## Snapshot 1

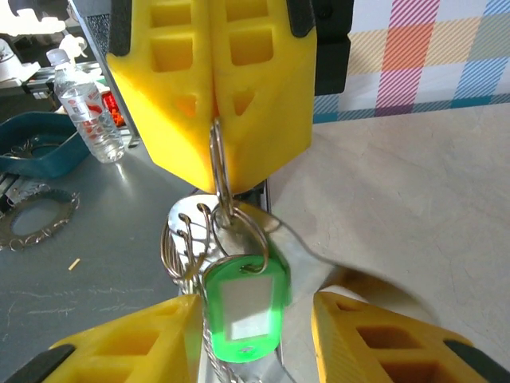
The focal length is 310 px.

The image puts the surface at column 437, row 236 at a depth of forty-five centimetres.
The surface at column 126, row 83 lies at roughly seven centimetres from the camera.
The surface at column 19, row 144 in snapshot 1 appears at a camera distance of seventy-six centimetres.
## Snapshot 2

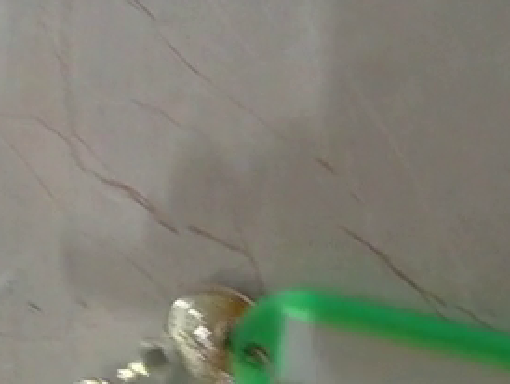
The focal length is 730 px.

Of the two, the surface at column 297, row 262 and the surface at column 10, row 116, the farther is the surface at column 10, row 116.
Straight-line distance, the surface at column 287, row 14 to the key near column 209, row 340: five centimetres.
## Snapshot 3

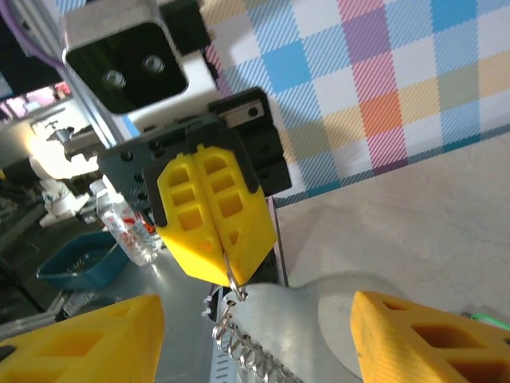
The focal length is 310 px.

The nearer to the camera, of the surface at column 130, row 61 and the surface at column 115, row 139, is the surface at column 130, row 61.
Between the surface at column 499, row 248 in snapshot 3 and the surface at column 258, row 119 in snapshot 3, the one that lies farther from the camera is the surface at column 499, row 248 in snapshot 3.
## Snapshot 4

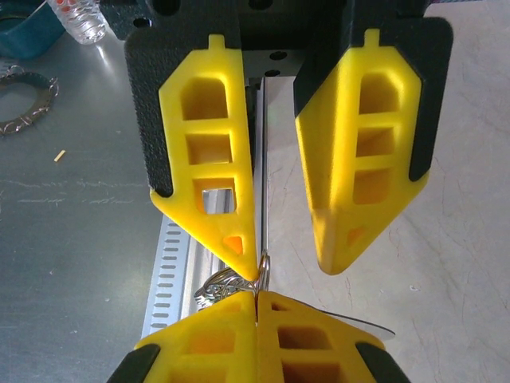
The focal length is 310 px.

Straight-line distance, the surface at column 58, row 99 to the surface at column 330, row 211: fifty-eight centimetres.
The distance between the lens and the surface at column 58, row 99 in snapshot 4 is fifty-three centimetres.
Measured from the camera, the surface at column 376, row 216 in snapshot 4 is nine centimetres away.
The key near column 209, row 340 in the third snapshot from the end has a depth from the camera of eleven centimetres.
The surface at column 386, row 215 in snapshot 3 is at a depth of sixty-one centimetres.
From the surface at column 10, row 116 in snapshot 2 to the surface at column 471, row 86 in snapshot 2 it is eight centimetres.
